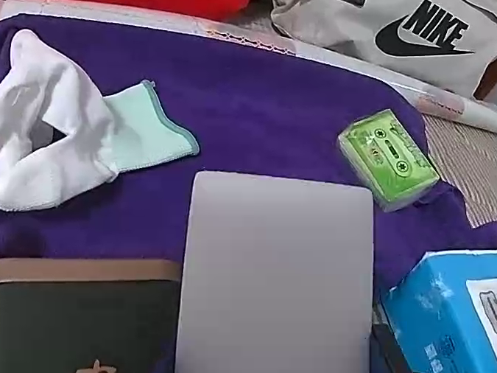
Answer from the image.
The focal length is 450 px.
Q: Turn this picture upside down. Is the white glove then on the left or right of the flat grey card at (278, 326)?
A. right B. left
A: A
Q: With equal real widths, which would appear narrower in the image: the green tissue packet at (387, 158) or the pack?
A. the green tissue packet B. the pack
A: A
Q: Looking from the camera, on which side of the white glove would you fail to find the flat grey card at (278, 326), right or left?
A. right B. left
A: B
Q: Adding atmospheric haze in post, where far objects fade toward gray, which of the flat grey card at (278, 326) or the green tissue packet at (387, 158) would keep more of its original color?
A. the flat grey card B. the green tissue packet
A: A
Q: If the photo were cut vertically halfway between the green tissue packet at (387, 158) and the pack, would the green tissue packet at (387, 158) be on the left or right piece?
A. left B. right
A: A
